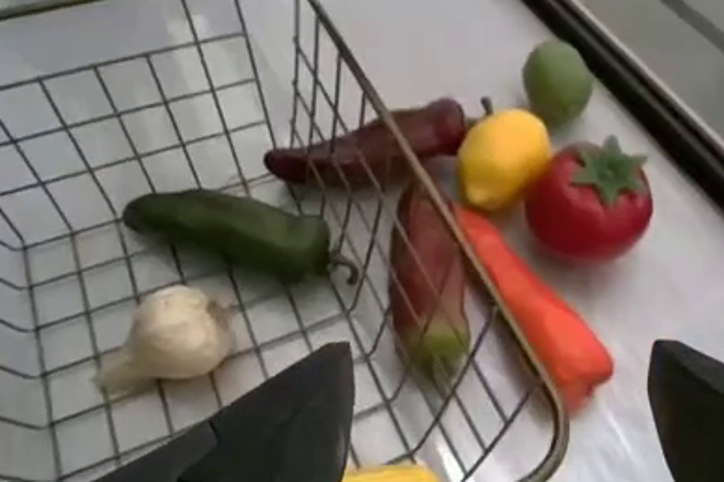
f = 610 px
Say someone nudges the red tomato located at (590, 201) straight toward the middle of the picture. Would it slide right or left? left
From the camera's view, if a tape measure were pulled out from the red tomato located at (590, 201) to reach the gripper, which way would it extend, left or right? left
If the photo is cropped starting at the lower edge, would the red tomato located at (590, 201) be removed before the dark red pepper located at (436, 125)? yes
